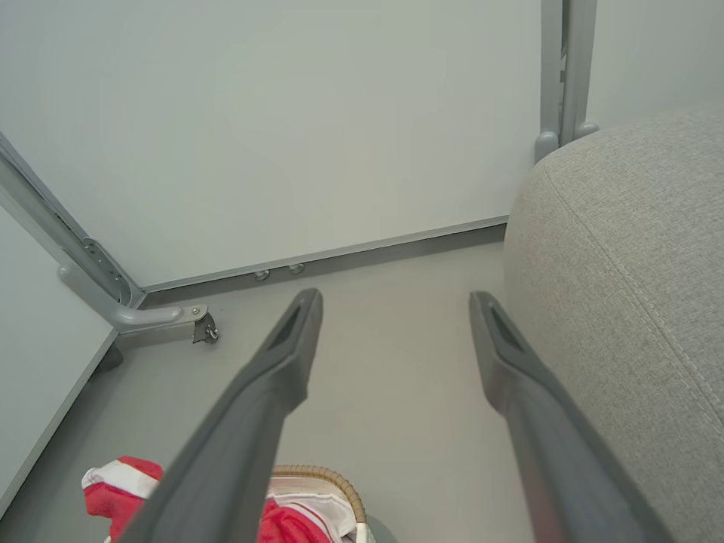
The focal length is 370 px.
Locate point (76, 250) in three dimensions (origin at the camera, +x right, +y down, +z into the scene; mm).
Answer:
(-645, -48, 857)

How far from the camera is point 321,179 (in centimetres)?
75.2

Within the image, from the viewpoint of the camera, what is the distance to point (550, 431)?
6.4 cm

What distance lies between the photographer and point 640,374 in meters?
0.216

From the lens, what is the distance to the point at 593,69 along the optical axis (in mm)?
597

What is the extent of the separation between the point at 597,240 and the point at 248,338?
734 mm

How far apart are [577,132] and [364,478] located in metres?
0.689

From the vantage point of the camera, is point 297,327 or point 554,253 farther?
point 554,253

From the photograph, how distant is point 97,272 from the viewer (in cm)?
88.7

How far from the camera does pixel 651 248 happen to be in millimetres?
249

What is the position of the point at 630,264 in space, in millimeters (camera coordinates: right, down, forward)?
(195, -6, 254)

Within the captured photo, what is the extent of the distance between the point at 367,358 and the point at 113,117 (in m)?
0.643

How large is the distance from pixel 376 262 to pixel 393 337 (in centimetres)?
25.3

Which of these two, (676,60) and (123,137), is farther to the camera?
(123,137)

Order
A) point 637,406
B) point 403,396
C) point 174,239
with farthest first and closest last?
point 174,239
point 403,396
point 637,406

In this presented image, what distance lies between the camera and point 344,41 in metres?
0.604

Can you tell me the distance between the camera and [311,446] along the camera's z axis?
0.591 metres

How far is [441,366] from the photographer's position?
63.3 cm

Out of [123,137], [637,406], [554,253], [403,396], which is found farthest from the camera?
[123,137]

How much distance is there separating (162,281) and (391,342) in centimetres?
62.4

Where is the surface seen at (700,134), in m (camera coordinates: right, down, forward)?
(0.299, -0.122, 0.308)

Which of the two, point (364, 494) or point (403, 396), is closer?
point (364, 494)

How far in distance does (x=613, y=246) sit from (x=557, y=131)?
1.580 feet
